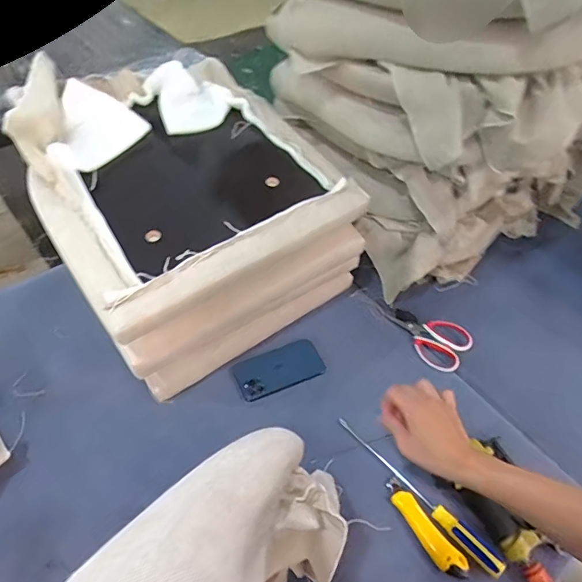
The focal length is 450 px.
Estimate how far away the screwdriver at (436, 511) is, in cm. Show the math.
Edge pixels: (340, 425), (503, 573)
True size parallel to the image plane: about 34.8 cm
Apparent size = sqrt((503 - 340)^2 + (573 - 425)^2) = 220 px
Depth = focal length * true size / apparent size = 450 * 34.8 / 220 = 71.2 cm
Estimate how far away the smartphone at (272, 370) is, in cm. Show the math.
Edge pixels: (237, 385), (318, 353)
True size parallel to the image plane: about 16.3 cm
Apparent size = sqrt((318 - 237)^2 + (385 - 353)^2) = 87 px
Depth = focal length * true size / apparent size = 450 * 16.3 / 87 = 84.3 cm
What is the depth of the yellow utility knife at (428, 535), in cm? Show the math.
Edge pixels: (387, 484), (466, 577)
True size parallel to the image plane: about 18.4 cm
Apparent size = sqrt((466 - 387)^2 + (577 - 484)^2) = 122 px
Depth = focal length * true size / apparent size = 450 * 18.4 / 122 = 67.9 cm
